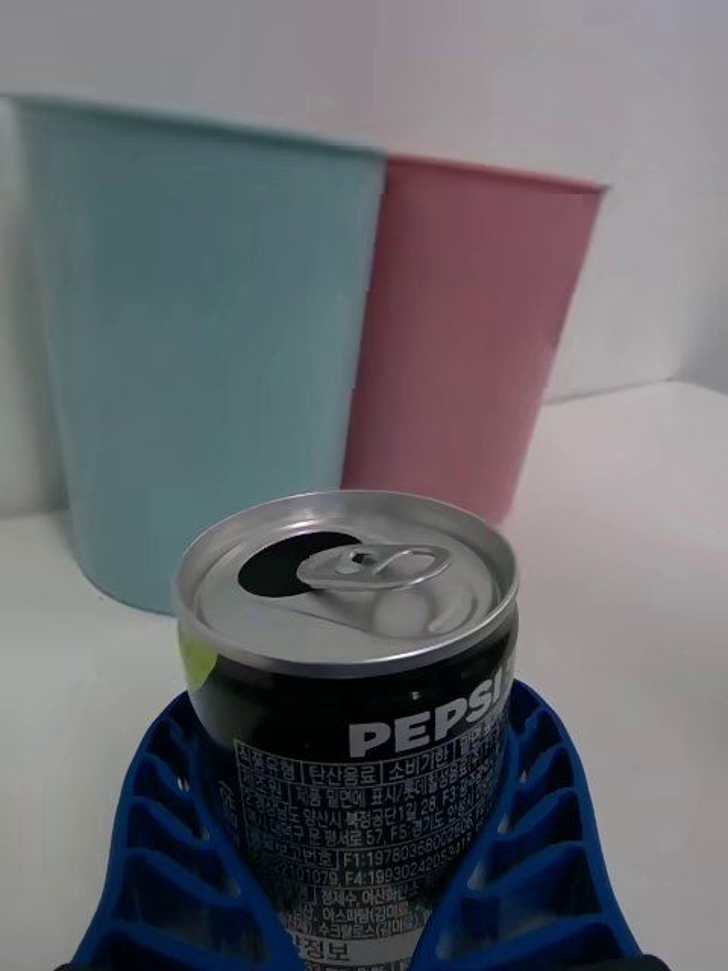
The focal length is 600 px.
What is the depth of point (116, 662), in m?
0.278
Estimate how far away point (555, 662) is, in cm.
30.9
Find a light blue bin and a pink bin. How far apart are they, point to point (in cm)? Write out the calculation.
Light blue bin: at (200, 325), depth ≈ 23.7 cm
Pink bin: at (469, 301), depth ≈ 32.6 cm
Offset across the image ≈ 12.9 cm
Depth offset = 32.6 - 23.7 = 8.9 cm
Distance = sqrt(offset across the image^2 + depth offset^2) = sqrt(12.9^2 + 8.9^2) = 15.7 cm
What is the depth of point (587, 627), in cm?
33.7
